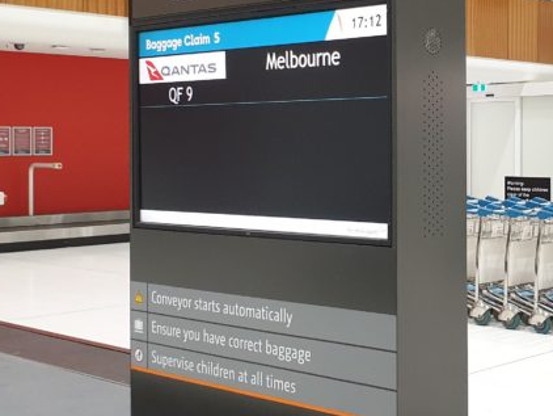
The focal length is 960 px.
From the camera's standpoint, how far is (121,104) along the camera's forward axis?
1719 cm

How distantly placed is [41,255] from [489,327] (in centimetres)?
812

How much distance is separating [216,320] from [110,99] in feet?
45.4

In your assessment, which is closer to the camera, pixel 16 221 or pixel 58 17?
pixel 58 17

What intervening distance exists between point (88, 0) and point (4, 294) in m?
3.42

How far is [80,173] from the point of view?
16.5 m

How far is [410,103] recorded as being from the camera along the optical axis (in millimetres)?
2692

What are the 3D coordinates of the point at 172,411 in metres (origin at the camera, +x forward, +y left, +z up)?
(3.50, 0.35, -0.70)

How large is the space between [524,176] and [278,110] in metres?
14.8

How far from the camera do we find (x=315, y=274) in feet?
9.59

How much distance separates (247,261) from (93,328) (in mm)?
5352

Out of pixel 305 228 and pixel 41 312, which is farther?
pixel 41 312

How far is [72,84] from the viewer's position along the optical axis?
16.2m

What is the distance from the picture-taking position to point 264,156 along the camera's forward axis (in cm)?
309

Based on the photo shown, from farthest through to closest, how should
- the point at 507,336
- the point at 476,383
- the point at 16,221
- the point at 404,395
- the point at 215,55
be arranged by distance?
the point at 16,221, the point at 507,336, the point at 476,383, the point at 215,55, the point at 404,395

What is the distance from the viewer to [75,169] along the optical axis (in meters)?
16.4

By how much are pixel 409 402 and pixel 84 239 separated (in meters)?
13.5

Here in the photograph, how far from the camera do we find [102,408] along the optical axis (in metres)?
4.43

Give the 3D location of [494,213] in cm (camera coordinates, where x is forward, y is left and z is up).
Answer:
(835, -192, -5)

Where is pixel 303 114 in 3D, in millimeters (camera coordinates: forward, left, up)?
(2949, -83, 285)

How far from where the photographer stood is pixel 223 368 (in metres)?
3.27

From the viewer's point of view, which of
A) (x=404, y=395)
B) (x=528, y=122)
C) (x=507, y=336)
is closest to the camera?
(x=404, y=395)

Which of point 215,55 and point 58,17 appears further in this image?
point 58,17
